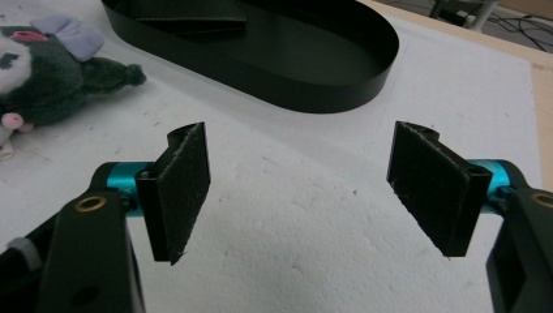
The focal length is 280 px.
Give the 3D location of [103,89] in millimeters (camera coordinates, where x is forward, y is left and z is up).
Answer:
(202, 123, 48)

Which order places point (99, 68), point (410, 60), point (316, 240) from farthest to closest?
point (410, 60) > point (99, 68) > point (316, 240)

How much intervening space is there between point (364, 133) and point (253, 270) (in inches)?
5.17

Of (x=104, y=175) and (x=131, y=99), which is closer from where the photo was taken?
(x=104, y=175)

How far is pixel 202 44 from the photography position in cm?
27.3

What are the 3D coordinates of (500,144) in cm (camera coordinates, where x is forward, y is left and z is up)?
(22.5, -17.9, 1.0)

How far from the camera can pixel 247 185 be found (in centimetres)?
18.3

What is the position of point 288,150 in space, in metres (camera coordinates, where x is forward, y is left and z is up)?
(0.203, -0.009, 0.004)

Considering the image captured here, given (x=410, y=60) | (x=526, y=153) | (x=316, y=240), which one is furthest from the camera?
(x=410, y=60)

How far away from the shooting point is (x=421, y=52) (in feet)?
0.975

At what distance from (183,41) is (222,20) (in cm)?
7.1

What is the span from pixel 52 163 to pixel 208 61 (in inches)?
5.12

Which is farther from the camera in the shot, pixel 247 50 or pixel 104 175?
pixel 247 50

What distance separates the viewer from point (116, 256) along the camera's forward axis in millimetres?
53

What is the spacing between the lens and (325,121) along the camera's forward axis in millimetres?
224

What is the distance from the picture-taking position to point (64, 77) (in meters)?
0.180

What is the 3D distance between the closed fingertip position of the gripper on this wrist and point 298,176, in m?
0.079

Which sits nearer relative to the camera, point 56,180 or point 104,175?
point 104,175

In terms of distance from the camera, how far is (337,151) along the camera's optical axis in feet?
0.676

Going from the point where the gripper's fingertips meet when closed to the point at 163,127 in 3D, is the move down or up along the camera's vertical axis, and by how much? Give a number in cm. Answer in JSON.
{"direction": "up", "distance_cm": 2.8}

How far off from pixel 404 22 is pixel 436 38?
41 millimetres

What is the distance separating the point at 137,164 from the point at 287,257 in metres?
0.102

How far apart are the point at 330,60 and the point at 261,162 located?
0.140 metres

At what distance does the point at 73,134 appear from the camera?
0.645 feet

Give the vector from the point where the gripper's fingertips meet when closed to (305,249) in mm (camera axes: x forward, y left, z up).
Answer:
(48, -8, -46)

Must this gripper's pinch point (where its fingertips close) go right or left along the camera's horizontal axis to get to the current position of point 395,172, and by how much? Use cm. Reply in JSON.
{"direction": "right", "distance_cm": 3.7}

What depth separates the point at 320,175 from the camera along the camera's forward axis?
19.2 cm
